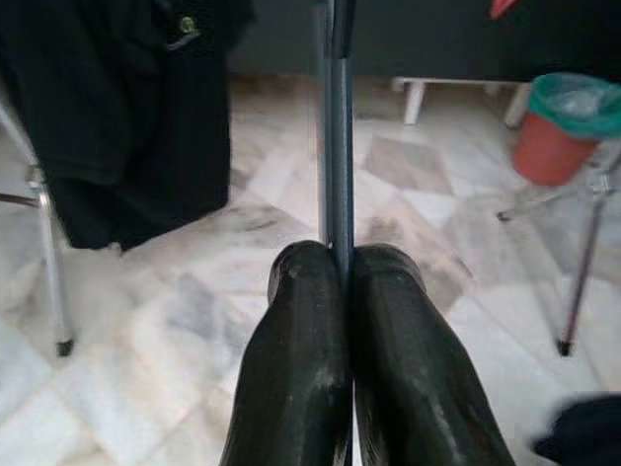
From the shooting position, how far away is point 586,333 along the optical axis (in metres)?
0.89

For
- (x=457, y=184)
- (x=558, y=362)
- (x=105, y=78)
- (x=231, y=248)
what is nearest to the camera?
(x=105, y=78)

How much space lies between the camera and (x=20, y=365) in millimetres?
801

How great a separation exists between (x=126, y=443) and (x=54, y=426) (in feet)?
0.47

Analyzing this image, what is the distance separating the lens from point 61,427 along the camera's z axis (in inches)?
28.73

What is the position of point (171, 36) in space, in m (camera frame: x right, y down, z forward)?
(-0.214, -0.304, 0.608)

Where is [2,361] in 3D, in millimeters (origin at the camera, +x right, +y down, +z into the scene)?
(-625, 262, 804)

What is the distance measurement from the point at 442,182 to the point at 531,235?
29.6 cm

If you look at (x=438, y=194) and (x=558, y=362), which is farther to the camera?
(x=438, y=194)

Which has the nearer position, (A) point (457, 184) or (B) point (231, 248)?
(B) point (231, 248)

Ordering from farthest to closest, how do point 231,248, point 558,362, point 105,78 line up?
1. point 231,248
2. point 558,362
3. point 105,78

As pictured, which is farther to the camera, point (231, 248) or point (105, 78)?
point (231, 248)

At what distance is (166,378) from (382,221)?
2.182 feet

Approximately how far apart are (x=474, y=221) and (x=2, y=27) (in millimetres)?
1070

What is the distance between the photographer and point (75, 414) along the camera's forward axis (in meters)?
0.74

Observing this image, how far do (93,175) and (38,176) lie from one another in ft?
0.68

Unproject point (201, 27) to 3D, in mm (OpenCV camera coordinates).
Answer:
(-178, -338, 646)

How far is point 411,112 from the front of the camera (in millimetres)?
1396

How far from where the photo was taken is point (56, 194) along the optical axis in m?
0.66

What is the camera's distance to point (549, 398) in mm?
794

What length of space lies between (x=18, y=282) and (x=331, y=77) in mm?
1097

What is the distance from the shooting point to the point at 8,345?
0.83 m

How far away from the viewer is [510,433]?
0.75 meters
